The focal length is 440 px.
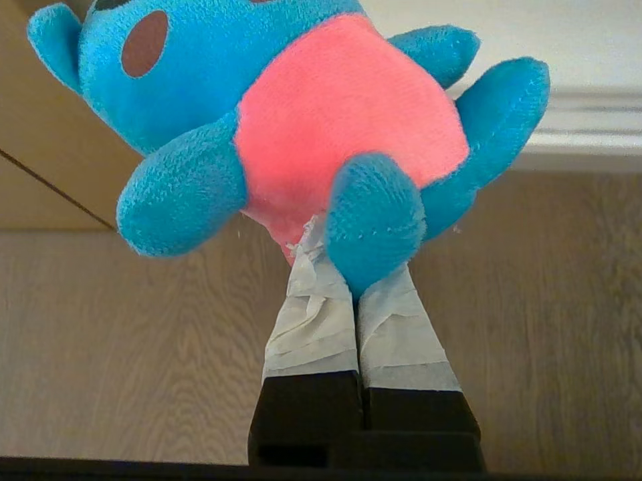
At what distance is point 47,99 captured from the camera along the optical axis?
0.357 m

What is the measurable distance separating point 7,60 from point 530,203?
2.281 feet

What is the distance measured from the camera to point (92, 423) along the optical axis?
0.615m

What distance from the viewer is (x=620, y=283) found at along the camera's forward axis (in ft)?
2.187

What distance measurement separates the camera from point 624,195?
0.708 metres

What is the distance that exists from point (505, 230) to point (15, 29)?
25.84 inches

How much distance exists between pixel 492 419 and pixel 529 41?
0.582m

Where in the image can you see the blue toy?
[303, 113]

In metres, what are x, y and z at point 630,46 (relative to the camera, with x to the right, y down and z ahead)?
(0.483, -0.303, 0.696)

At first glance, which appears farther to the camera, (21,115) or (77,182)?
(77,182)

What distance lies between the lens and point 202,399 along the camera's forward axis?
0.621 m

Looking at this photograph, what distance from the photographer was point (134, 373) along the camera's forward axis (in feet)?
2.077

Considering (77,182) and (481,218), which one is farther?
(481,218)

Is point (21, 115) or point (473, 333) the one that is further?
point (473, 333)

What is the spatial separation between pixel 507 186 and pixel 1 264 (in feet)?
2.736

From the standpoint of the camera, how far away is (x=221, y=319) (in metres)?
0.654

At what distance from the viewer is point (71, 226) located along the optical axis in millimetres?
669

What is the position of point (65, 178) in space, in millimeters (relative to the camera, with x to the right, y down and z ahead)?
(-303, -73, 501)
